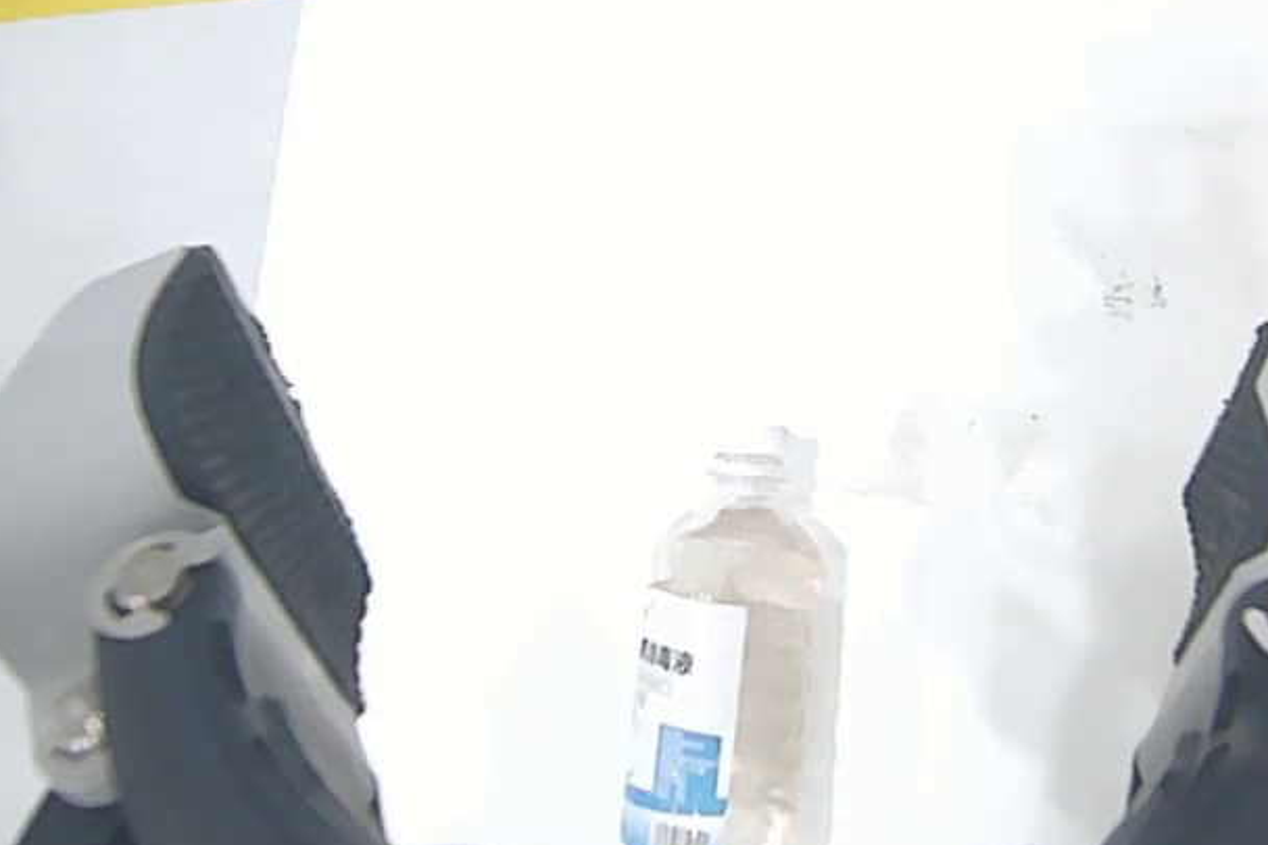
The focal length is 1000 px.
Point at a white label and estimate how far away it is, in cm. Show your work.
Pixel: (687, 645)
Edges: (629, 729), (735, 739)
Size in pixels = sqrt((735 - 629)^2 + (739 - 729)^2) = 106 px
Actual size ≈ 3.9 cm
Distance from the camera = focal length * actual size / size in pixels = 1000 * 3.9 / 106 = 36.8 cm
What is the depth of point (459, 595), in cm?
43.7
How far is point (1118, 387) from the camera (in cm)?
39.6
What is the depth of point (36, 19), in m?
1.37
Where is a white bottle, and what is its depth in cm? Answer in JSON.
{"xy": [724, 823], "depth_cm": 33.9}
